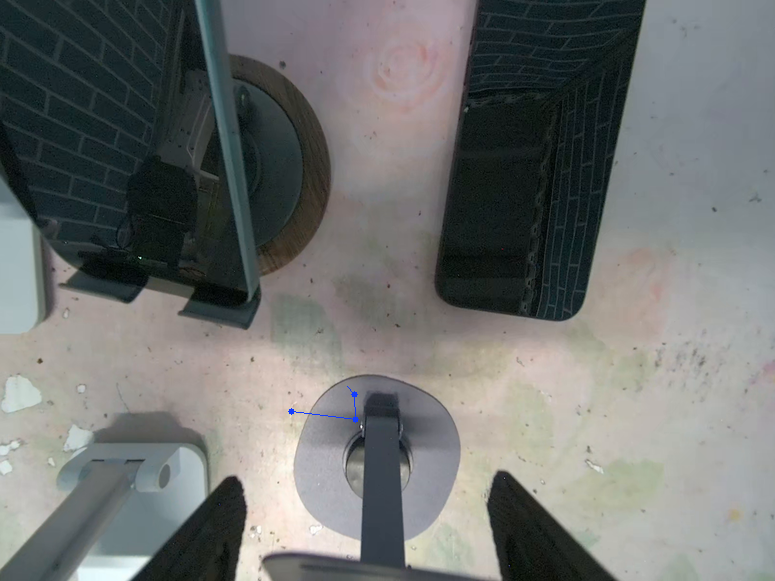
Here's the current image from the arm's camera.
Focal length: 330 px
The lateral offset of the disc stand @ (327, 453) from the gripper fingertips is 0.7 inches left.
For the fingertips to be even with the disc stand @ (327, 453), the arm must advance 2.2 inches.
